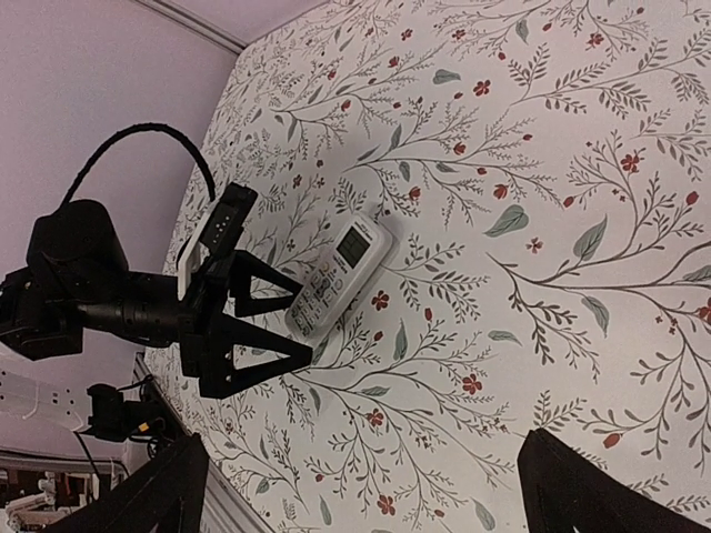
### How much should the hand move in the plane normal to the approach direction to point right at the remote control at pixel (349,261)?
left: 0.7 centimetres, down: 4.5 centimetres

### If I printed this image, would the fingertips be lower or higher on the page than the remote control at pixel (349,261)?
lower

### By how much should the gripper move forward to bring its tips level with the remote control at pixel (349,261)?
approximately 23.2 centimetres

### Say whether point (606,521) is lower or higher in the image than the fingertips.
lower

